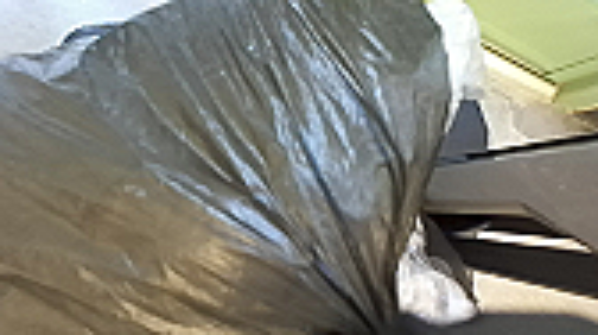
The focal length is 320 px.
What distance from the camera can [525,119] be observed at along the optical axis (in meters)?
1.043

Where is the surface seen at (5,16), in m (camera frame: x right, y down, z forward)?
(-0.546, -0.283, 0.599)

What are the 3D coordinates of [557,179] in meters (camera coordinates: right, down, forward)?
(0.132, 0.006, 0.164)

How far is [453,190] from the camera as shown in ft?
0.699

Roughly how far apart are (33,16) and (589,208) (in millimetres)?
853

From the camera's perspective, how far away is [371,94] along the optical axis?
5.17 inches

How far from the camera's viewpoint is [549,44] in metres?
1.037

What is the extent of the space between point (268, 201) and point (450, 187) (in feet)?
0.479

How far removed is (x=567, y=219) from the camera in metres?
0.167

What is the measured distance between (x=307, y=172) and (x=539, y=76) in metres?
1.299

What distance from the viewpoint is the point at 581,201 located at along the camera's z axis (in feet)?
0.519

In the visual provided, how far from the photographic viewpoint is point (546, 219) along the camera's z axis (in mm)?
181

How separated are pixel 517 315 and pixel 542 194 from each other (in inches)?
5.29

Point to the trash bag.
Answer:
(268, 162)

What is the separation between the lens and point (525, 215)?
19.3 cm
